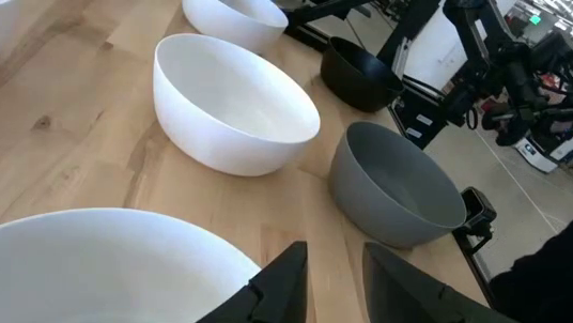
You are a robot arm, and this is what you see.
Does the hand's line of travel pass the matte grey bowl near x=398, y=167 at a distance of 5 cm or less? Return a boolean.
=> false
Self-check: in my camera frame, up or down to aim at the glossy white bowl near x=231, y=20?
=> up
What's the remaining forward stroke to the matte grey bowl near x=398, y=167?
=> 31.8 cm
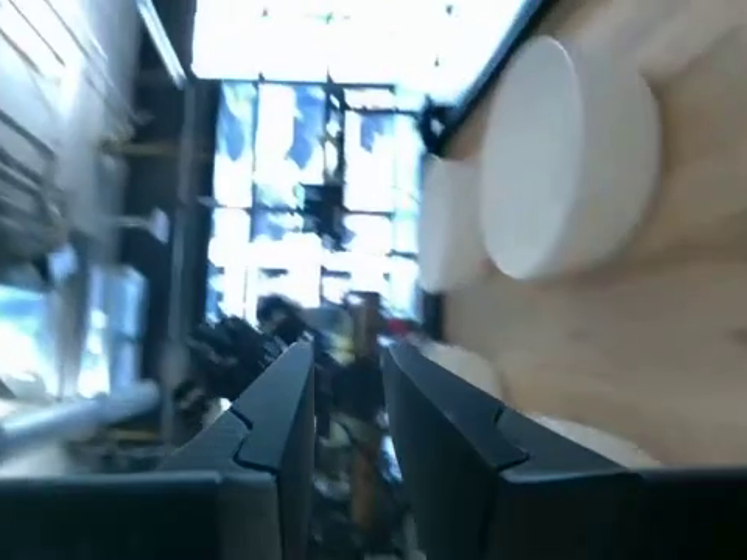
What's the remaining forward stroke to the white bowl near x=540, y=203?
=> 29.9 cm
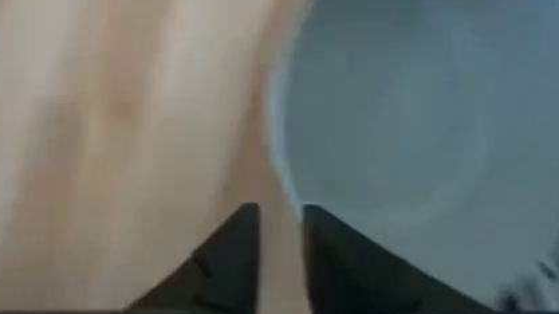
What's the remaining forward stroke to the white bowl near x=443, y=81?
=> 15.2 cm
